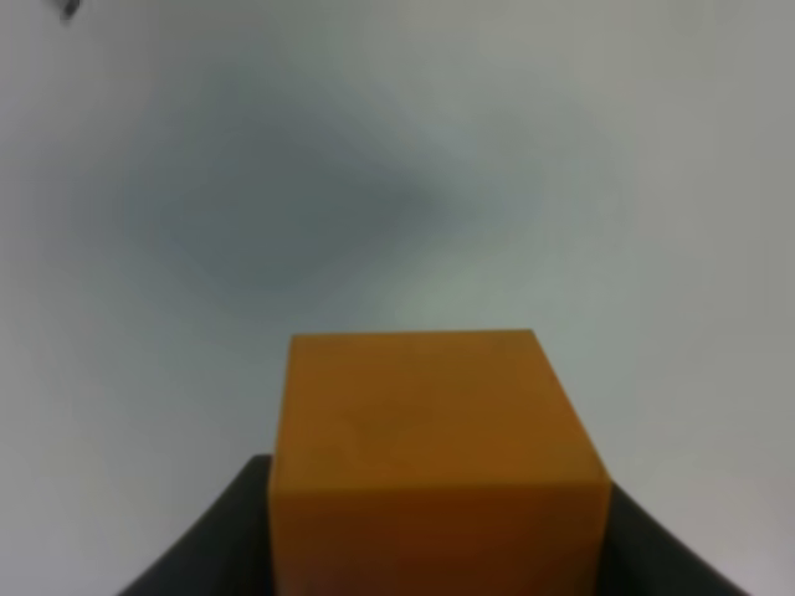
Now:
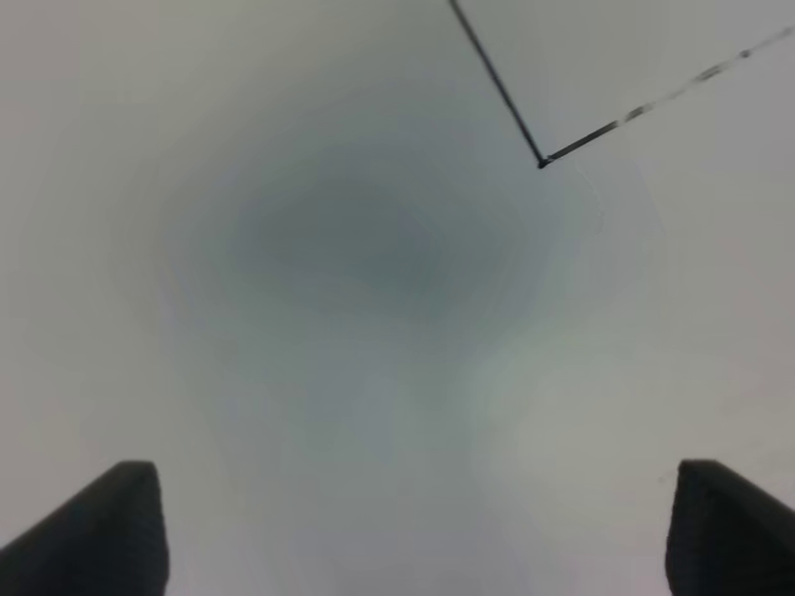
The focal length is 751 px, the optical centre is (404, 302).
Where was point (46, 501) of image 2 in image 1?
out of view
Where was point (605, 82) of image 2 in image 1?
out of view
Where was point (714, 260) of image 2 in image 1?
[483, 80]
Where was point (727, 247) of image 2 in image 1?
[493, 57]
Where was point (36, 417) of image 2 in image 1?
out of view
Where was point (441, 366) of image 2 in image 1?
[198, 346]
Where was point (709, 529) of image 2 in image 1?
on the gripper
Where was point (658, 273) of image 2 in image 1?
[420, 125]
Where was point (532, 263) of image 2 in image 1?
[254, 173]
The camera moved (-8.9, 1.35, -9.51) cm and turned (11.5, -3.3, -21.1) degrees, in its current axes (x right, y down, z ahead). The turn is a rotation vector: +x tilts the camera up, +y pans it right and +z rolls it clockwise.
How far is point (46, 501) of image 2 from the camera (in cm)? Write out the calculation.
Same point in image 1: out of view, so can't triangulate
Depth ≈ 38.4 cm
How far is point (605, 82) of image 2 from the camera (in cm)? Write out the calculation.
Same point in image 1: out of view, so can't triangulate
Depth ≈ 36.1 cm
